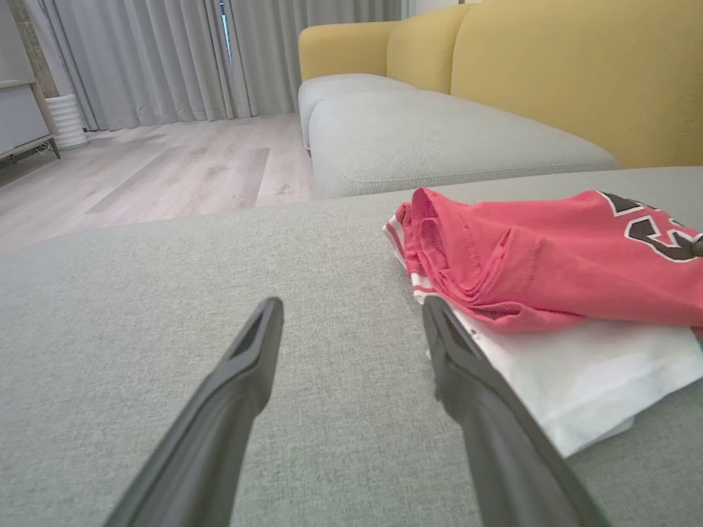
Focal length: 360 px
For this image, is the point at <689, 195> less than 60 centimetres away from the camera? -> yes
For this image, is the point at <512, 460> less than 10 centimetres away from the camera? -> yes
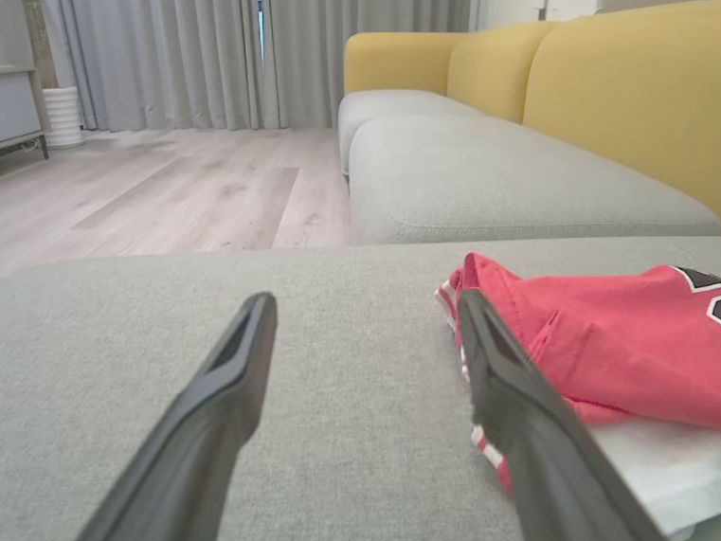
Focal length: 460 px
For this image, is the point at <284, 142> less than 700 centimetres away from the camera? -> yes
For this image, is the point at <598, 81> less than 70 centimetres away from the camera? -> no
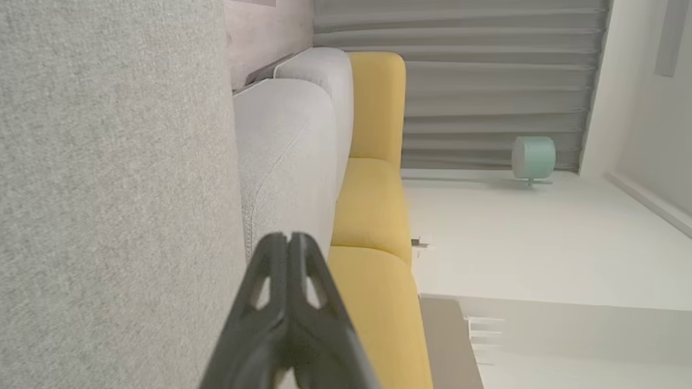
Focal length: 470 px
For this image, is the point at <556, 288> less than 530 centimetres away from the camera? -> yes
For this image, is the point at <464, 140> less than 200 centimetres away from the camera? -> no
